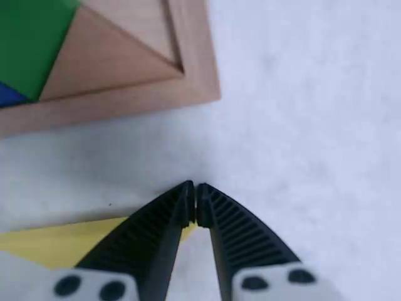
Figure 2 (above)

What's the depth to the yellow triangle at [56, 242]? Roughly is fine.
Close to 146 mm.

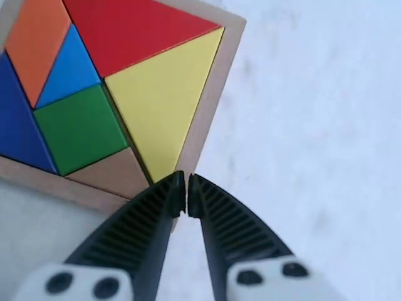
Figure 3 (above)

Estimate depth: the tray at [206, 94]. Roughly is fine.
I'd estimate 157 mm.

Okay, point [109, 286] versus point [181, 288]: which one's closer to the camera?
That's point [109, 286].

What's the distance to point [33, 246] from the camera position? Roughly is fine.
145 mm.

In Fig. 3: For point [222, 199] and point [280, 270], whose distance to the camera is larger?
Point [222, 199] is the farther one.

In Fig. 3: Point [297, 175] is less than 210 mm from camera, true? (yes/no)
Yes.

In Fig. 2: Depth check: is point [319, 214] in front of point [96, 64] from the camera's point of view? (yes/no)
No.

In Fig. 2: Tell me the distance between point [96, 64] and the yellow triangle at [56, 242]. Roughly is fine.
Somewhere around 96 mm.

